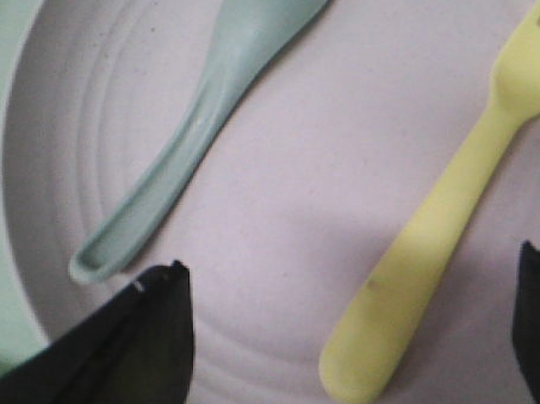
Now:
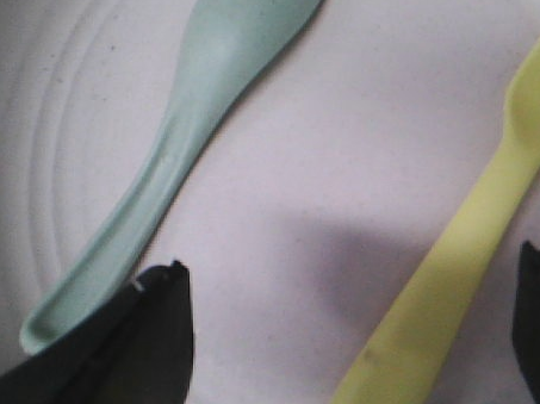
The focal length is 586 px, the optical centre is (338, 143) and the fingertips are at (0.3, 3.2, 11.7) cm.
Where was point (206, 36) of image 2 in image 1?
[237, 16]
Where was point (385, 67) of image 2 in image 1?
[389, 46]
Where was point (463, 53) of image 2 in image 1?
[456, 35]
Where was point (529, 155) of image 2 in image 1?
[510, 119]
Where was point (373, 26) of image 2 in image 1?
[379, 12]
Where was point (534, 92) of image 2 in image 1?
[515, 66]
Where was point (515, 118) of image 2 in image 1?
[498, 88]
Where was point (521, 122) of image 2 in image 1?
[503, 91]
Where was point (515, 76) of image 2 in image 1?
[499, 54]
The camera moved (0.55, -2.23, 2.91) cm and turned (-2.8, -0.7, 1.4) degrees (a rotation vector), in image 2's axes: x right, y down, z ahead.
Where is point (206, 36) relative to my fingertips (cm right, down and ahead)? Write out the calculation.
In image 1: (237, 16)
Lens distortion: small
Corrected for the turn = (237, 16) rotated by (2.8, 0.7, -1.4) degrees = (240, -12)
Disparity in y = -12 − 36 = -48 px
Pixels from centre = -12 − 143 = -155 px
Depth = (focal length × move down − pixels from centre × move ahead) / disparity = (586 × (-2.23) − (-155) × 2.91) / (-48) = (-1306.78 − (-451.05)) / (-48) = -855.73 / (-48) = 17.8 cm
Right of the camera = (x − centre x) × depth / focal length = (206 − 338) × 17.8 / 586 = -4.0 cm
Down from the camera = (y − centre y) × depth / focal length = (36 − 143) × 17.8 / 586 = -3.3 cm
Offset = (right, down, depth) − fingertips = (-4.0, -3.3, 17.8) − (0.3, 3.2, 11.7) = (-4.3, -6.5, 6.1) cm
Between the fingers? no
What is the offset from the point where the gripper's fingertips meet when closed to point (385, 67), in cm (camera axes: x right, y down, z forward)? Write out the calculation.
In image 1: (389, 46)
Lens distortion: small
Corrected for the turn = (389, 46) rotated by (2.8, 0.7, -1.4) degrees = (394, 15)
Disparity in y = 15 − 67 = -52 px
Pixels from centre = 15 − 143 = -128 px
Depth = (focal length × move down − pixels from centre × move ahead) / disparity = (586 × (-2.23) − (-128) × 2.91) / (-52) = (-1306.78 − (-372.48)) / (-52) = -934.3 / (-52) = 18.0 cm
Right of the camera = (x − centre x) × depth / focal length = (385 − 338) × 18.0 / 586 = 1.4 cm
Down from the camera = (y − centre y) × depth / focal length = (67 − 143) × 18.0 / 586 = -2.3 cm
Offset = (right, down, depth) − fingertips = (1.4, -2.3, 18.0) − (0.3, 3.2, 11.7) = (1.1, -5.5, 6.3) cm
Between the fingers? no
